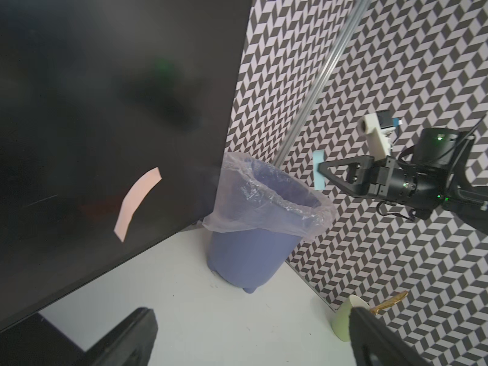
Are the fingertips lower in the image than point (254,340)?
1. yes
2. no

2. no

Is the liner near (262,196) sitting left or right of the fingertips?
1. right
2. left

1. right

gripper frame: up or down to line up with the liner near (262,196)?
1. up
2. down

2. down

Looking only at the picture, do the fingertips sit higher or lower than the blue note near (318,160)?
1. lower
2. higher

1. lower

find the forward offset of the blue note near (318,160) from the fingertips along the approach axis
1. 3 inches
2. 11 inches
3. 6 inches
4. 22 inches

2. 11 inches

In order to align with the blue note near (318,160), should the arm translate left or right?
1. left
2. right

2. right

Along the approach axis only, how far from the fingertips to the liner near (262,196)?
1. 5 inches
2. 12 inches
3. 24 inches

2. 12 inches

